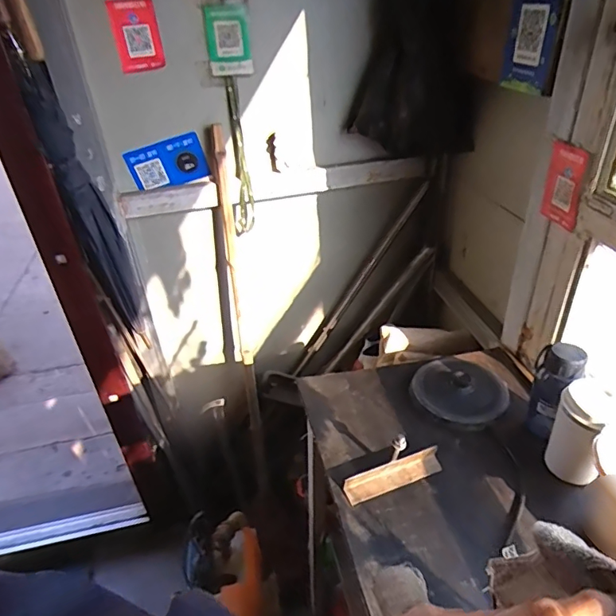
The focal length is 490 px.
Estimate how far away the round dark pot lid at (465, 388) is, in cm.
76.5
